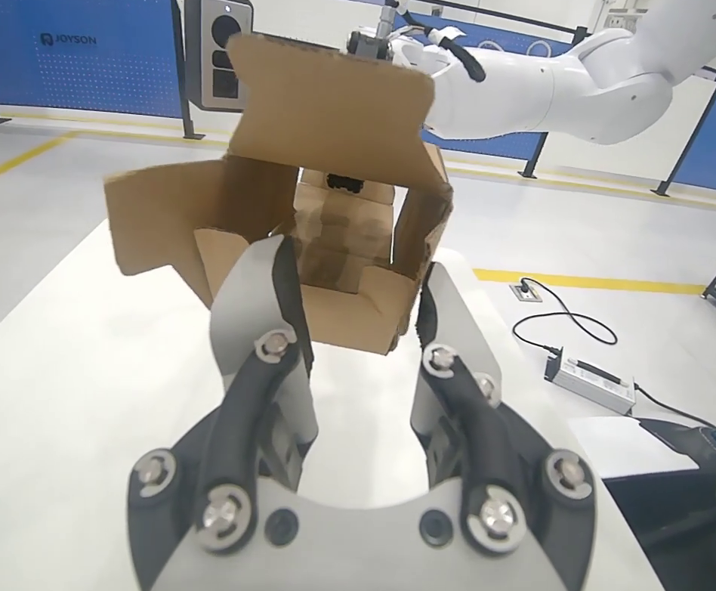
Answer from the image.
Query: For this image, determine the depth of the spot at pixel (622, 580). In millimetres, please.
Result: 267 millimetres
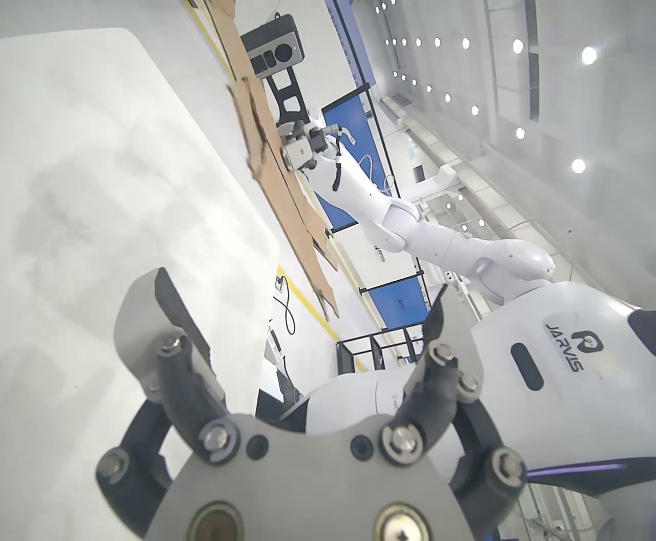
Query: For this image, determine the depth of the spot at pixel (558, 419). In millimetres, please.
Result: 276 millimetres
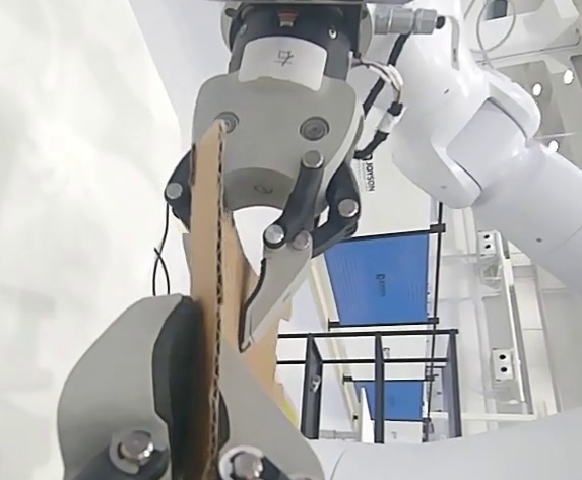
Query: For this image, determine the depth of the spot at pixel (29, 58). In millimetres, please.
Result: 390 millimetres
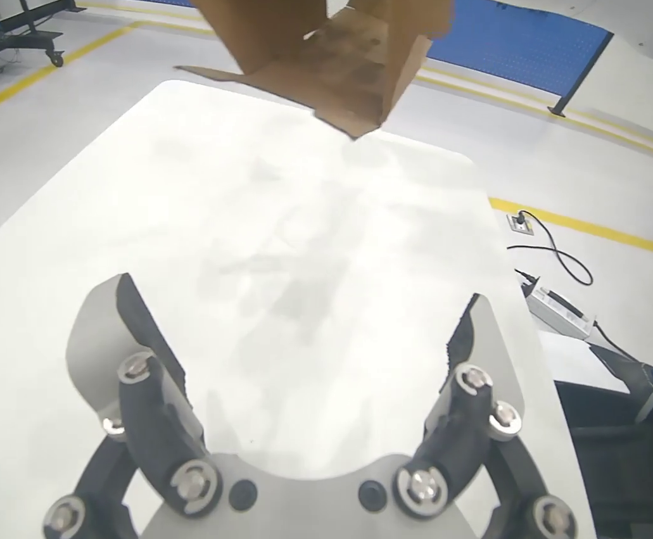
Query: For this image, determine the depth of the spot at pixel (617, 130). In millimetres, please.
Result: 2833 millimetres
